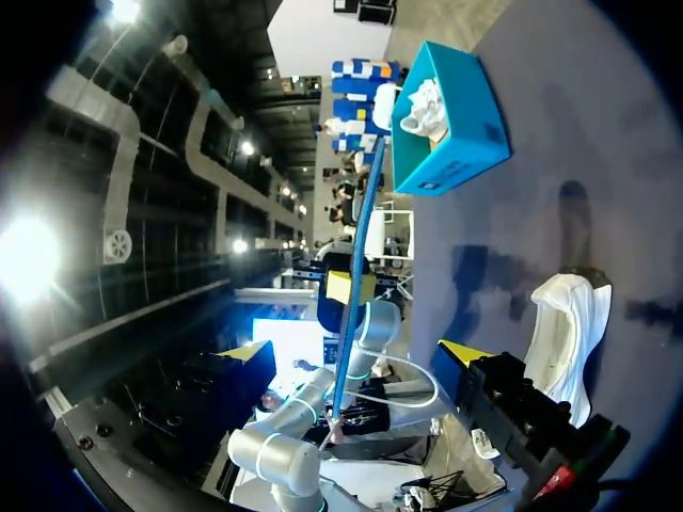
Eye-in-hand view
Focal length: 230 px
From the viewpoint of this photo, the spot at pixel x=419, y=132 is 57 centimeters away.
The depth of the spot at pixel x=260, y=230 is 642 centimeters.
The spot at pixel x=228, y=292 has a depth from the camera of 530 centimeters.
